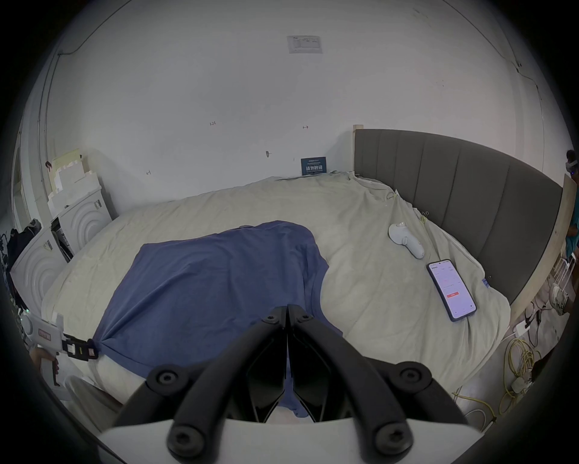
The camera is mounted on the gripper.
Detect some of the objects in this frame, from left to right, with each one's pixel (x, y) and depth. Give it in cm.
1. dark blue box: [309, 166]; 113.5 cm
2. white handheld controller: [399, 233]; 41.0 cm

